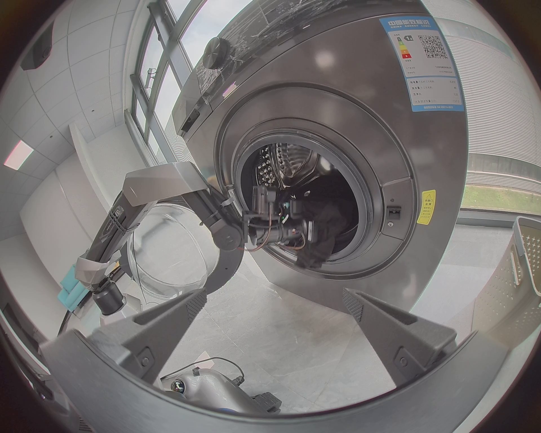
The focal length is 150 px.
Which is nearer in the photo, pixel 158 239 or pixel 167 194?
pixel 167 194

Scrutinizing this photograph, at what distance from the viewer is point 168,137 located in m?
1.83

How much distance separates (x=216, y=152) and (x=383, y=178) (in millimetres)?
342

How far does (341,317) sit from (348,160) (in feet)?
1.79

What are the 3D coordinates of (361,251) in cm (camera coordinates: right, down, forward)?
(17.7, 6.8, 25.5)

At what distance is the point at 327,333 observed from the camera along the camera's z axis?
1.372ft

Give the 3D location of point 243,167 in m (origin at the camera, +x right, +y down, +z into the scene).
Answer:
(-0.060, -0.109, 0.312)

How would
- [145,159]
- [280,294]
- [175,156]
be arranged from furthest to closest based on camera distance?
[145,159] → [175,156] → [280,294]

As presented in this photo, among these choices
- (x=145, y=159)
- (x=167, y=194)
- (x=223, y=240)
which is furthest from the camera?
(x=145, y=159)

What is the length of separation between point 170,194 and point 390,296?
50.9cm

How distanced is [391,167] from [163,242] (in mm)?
530

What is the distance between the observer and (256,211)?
27.6 centimetres

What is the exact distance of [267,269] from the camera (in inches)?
23.60

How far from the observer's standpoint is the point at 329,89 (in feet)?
0.43

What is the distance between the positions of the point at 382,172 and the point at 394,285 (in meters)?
0.25

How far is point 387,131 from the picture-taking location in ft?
0.41

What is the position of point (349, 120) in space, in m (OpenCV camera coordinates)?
(0.095, -0.116, 0.144)

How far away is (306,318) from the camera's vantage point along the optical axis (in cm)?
49.8

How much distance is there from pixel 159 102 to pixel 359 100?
2.60 metres

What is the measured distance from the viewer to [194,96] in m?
0.24

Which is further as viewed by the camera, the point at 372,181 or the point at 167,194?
the point at 167,194

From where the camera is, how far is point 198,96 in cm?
22.8

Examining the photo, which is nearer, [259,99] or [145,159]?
[259,99]
